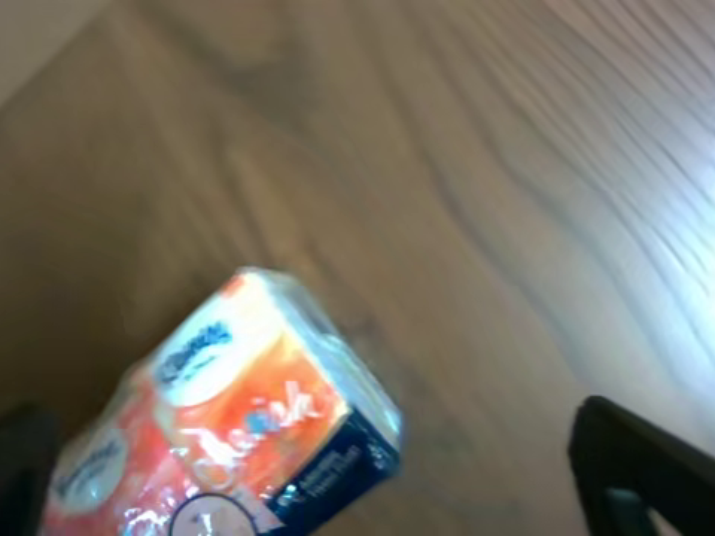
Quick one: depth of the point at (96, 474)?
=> 0.145 meters
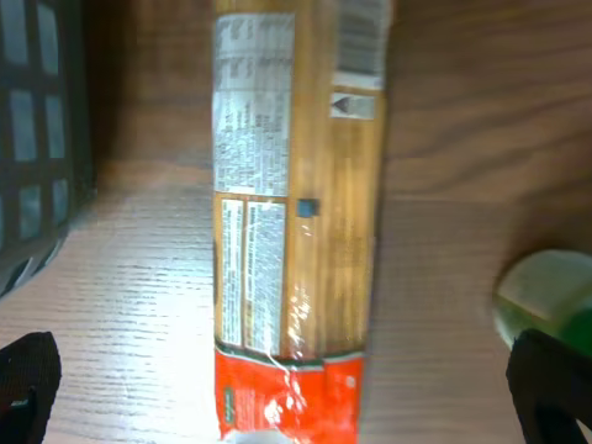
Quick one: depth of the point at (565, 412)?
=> 0.078 meters
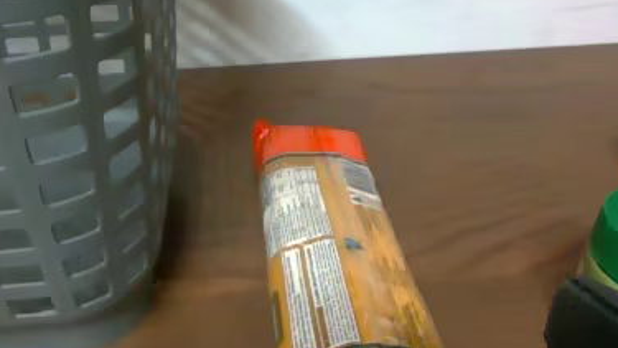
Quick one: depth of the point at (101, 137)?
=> 0.213 meters
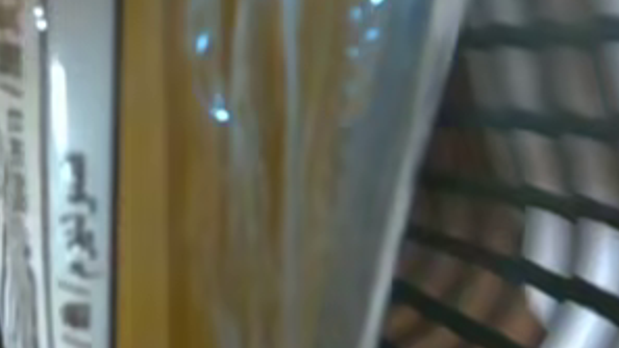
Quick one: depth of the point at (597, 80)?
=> 0.250 meters
